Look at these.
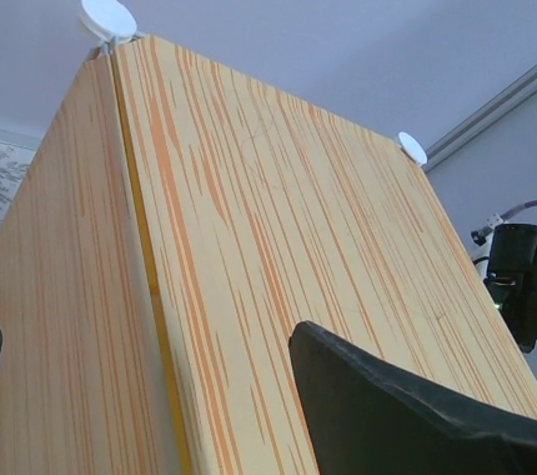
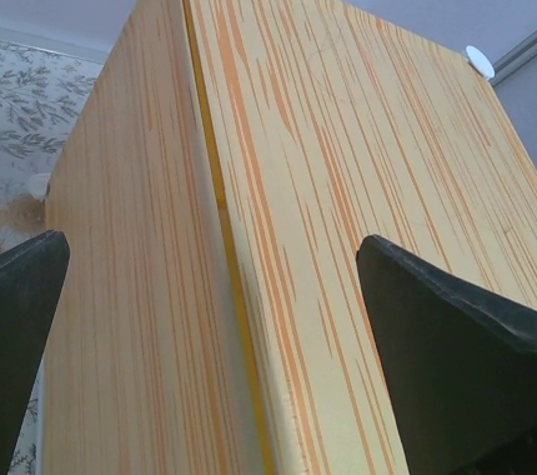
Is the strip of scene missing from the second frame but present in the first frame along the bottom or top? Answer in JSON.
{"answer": "top"}
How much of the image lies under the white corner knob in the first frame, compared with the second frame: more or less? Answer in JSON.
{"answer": "less"}
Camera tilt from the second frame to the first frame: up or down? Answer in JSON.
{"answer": "up"}
